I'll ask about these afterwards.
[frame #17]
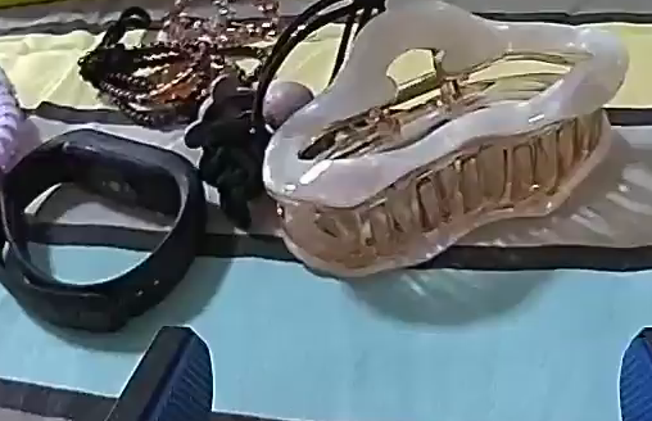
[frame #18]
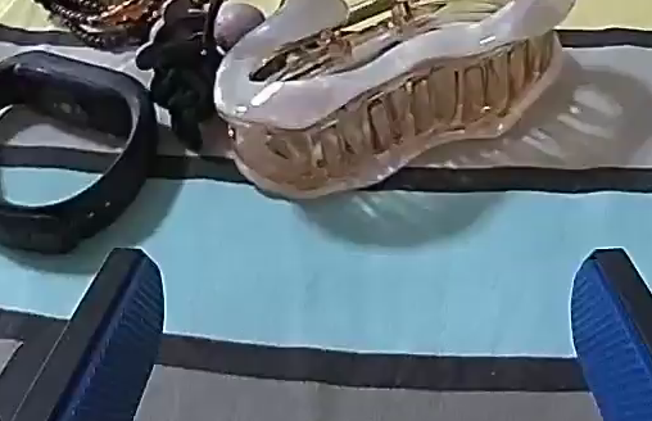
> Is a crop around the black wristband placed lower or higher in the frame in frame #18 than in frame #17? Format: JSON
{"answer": "higher"}
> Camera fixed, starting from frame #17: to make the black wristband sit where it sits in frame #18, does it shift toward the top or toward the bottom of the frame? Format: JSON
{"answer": "toward the top"}
